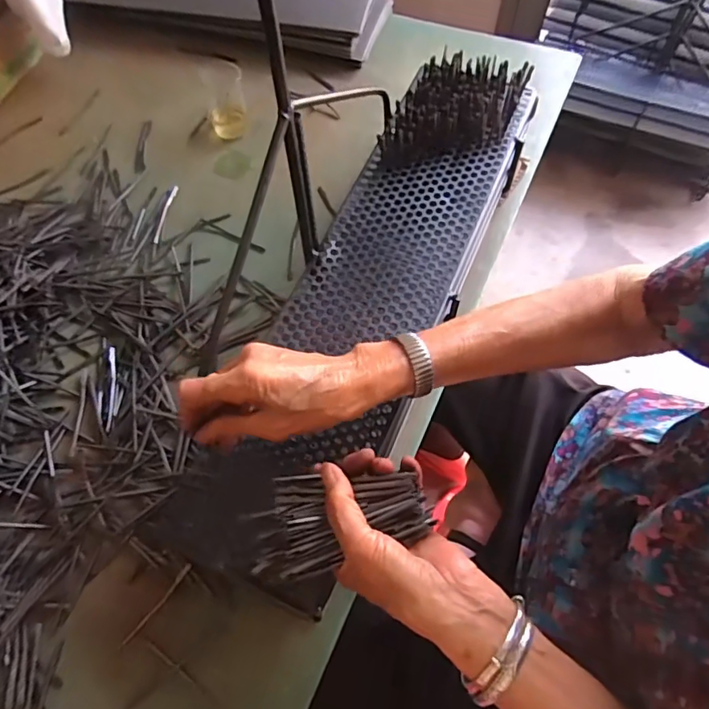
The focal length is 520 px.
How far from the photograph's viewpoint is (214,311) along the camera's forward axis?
1.907 feet

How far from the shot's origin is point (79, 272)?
24.04 inches

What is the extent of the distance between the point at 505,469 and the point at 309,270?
12.92 inches

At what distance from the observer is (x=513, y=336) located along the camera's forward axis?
39.8 centimetres

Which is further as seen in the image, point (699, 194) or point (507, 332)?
point (699, 194)

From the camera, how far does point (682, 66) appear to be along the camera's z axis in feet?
4.51

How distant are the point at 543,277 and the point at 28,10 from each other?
1.19 meters

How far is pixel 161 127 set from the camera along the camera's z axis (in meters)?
0.75

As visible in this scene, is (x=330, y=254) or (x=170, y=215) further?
(x=170, y=215)

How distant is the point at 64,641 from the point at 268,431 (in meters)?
0.28

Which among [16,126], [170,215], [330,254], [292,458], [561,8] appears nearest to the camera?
[292,458]

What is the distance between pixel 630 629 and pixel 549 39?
1698 mm

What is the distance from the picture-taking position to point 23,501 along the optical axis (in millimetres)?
488

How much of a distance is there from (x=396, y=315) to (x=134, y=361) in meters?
0.29

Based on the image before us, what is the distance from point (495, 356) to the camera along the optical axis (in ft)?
1.32

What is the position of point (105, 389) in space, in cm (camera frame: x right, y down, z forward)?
(-26.4, 3.7, 54.0)

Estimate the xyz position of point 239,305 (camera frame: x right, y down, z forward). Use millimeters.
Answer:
(-132, -56, 592)

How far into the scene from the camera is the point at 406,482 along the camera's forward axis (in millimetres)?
358

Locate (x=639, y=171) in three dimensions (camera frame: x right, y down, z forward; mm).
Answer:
(782, -501, 1449)

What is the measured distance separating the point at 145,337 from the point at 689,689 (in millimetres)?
540

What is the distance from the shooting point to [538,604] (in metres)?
0.42

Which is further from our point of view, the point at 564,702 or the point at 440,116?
the point at 440,116

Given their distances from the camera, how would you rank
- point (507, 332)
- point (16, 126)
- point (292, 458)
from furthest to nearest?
point (16, 126)
point (292, 458)
point (507, 332)
